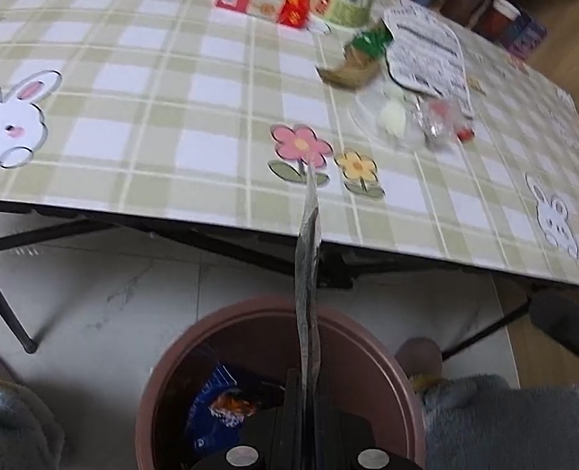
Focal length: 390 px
Question: What distance separates the thin wrapper at (307,302) from the camera (cm)? Answer in a sentence.
Answer: The thin wrapper at (307,302) appears at a camera distance of 12.1cm.

Question: Checking: how far is the surface at (439,53) from my camera right now (cm)? Answer in a sentence.
Answer: The depth of the surface at (439,53) is 40.3cm.

Question: Is the surface at (128,43) at a shallower depth than the surface at (459,10)?
Answer: yep

Question: Given the surface at (486,96) and the surface at (37,39), return the one closer to the camera. Answer in a sentence.
Answer: Of the surface at (486,96) and the surface at (37,39), the camera is closer to the surface at (37,39).

Question: In this picture, how far from the camera is the surface at (386,188) (cm)? Answer in a sentence.
Answer: From the viewpoint of this photo, the surface at (386,188) is 26.0cm away.

Question: Report the depth value at the surface at (550,426). In cm, please. Answer in a sentence.
Answer: The camera sees the surface at (550,426) at a depth of 28.2cm.

Question: How far apart, point to point, are the surface at (128,43) and the thin wrapper at (307,302) (cm)? Answer in a sentence.
Answer: The surface at (128,43) and the thin wrapper at (307,302) are 25.7cm apart.

